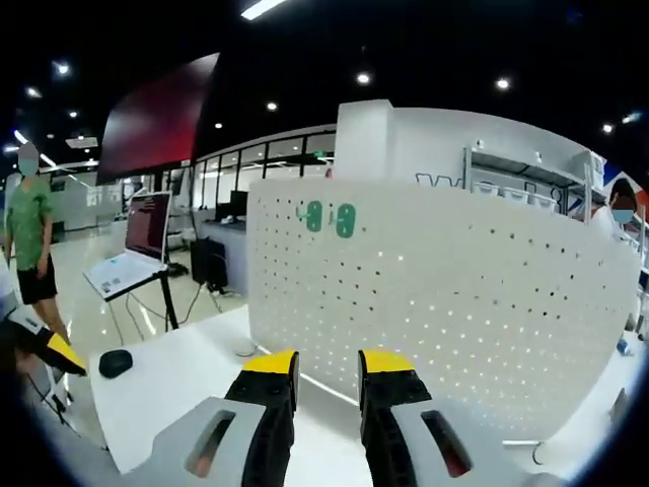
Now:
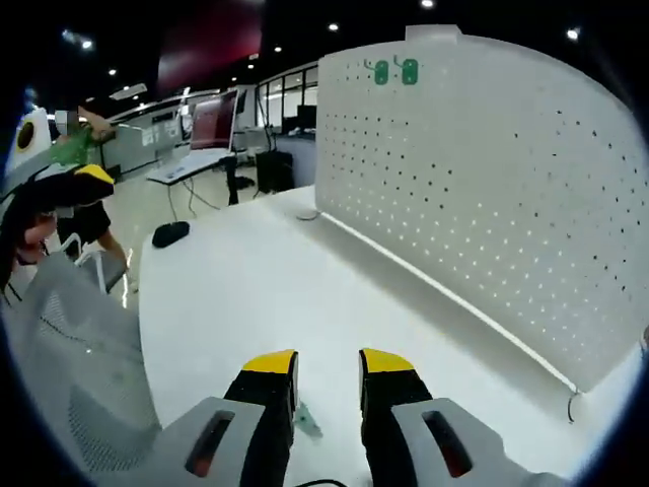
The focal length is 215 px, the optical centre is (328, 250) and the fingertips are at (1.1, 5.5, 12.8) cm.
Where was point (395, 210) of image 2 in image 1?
[334, 347]
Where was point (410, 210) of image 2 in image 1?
[348, 346]
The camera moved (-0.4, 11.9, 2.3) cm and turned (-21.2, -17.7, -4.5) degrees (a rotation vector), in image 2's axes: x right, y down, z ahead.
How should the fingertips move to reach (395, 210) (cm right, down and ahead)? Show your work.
Same point in image 1: (334, 347)
Lens distortion: too large to triangulate
Depth by eye: about 33.1 cm
Right of the camera: about 11.0 cm
Down from the camera: about -6.5 cm
From the fingertips = (right, down, depth) - fingertips = (11.0, -6.5, 33.1) - (1.1, 5.5, 12.8) = (9.9, -12.0, 20.3) cm
Is that point where the fingertips would close? no
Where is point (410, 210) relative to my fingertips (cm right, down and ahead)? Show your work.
Same point in image 1: (348, 346)
Lens distortion: too large to triangulate
Depth by eye: about 31.0 cm
Right of the camera: about 12.6 cm
Down from the camera: about -6.2 cm
From the fingertips = (right, down, depth) - fingertips = (12.6, -6.2, 31.0) - (1.1, 5.5, 12.8) = (11.5, -11.7, 18.2) cm
Is that point where the fingertips would close? no
